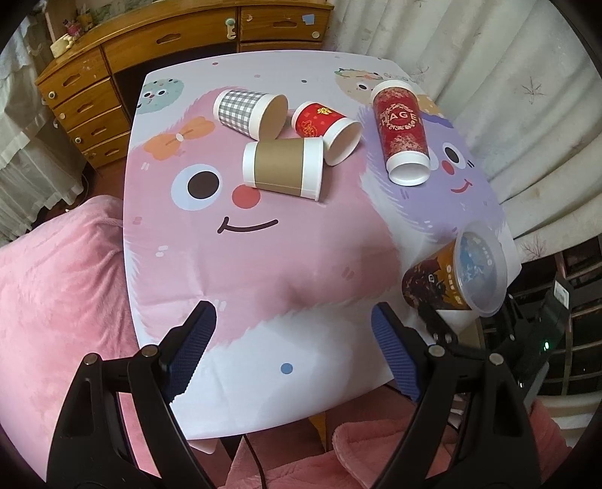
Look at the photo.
[INFO] the table at column 263, row 263 to the spot at column 326, row 353 dist: 130 millimetres
[INFO] dist the spot at column 321, row 208 to the spot at column 476, row 129: 481 millimetres
[INFO] the spot at column 366, row 357-the spot at column 321, row 208 closer to camera: The spot at column 366, row 357
[INFO] farther from lens, the spot at column 476, row 129 or the table at column 263, row 263: The spot at column 476, row 129
[INFO] how much farther the spot at column 465, row 110 is than the spot at column 165, row 362: 333 millimetres
